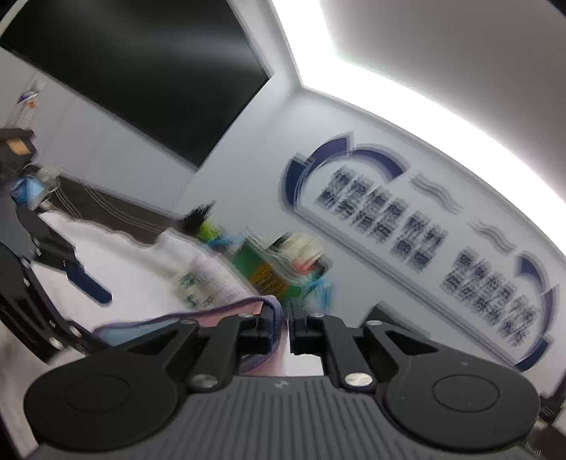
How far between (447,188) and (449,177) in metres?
0.12

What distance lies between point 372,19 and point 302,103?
52.00 inches

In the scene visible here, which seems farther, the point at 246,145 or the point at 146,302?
the point at 246,145

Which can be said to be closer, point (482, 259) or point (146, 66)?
point (146, 66)

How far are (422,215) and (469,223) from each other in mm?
495

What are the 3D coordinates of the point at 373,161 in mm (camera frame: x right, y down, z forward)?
(860, -743, 2369)

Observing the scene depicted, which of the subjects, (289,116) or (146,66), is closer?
(146,66)

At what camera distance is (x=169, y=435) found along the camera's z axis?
0.04 metres

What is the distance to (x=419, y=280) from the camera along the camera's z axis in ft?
6.94

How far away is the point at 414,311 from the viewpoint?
2084mm

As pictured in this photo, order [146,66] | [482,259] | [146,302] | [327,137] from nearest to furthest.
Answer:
[146,302] < [146,66] < [482,259] < [327,137]

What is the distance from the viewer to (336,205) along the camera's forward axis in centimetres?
241.6

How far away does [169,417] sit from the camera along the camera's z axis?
4.4cm

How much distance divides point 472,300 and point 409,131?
1.75m

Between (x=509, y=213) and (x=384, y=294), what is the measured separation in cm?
155.6

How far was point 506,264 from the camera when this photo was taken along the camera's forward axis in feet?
6.06

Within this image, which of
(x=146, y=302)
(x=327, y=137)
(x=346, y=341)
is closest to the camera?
(x=346, y=341)

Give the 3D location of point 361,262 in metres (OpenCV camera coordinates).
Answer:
(0.690, 0.211, 2.287)

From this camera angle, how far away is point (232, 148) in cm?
260.2

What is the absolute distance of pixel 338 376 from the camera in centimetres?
6.4

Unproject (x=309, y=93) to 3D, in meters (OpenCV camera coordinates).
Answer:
(0.276, -1.631, 2.645)

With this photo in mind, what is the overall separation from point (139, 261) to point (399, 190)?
2.33 metres

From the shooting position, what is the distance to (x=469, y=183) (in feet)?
6.84
